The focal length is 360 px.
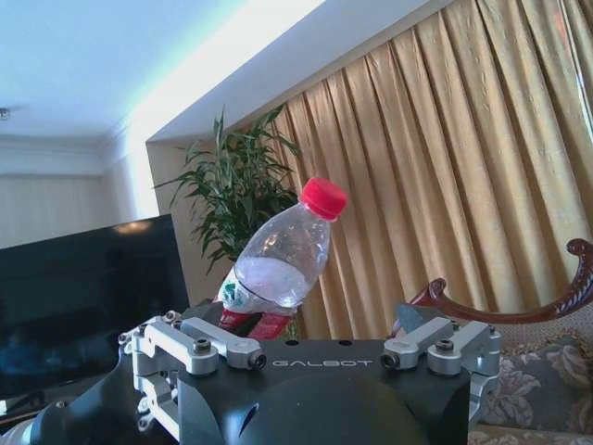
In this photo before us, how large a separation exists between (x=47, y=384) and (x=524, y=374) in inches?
93.61

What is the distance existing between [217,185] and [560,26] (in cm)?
196.1

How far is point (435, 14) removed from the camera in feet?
6.90

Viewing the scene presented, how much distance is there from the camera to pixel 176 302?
238.9 cm

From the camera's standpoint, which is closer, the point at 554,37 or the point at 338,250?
the point at 554,37

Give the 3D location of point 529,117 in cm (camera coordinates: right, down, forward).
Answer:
(121.4, -55.1, 184.4)

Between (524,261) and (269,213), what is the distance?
4.620ft

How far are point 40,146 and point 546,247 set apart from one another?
3.66m

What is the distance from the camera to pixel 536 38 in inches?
70.95

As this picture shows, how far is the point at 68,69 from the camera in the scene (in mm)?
2132

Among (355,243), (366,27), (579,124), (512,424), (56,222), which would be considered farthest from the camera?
(56,222)

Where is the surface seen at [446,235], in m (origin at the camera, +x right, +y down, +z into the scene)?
(0.923, 0.063, 2.177)

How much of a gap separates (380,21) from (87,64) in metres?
1.70

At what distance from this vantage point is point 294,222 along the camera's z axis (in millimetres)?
359

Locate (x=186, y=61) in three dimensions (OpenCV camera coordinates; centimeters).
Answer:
(-68.3, -104.8, 231.8)

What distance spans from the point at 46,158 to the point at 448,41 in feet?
10.30

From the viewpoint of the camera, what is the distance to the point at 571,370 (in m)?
1.18

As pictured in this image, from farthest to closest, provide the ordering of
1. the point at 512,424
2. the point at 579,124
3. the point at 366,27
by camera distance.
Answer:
the point at 366,27
the point at 579,124
the point at 512,424

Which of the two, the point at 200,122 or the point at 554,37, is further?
the point at 200,122

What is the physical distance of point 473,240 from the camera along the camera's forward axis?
82.01 inches

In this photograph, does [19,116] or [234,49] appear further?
[19,116]

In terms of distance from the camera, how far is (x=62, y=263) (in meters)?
2.18

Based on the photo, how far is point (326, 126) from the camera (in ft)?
8.65
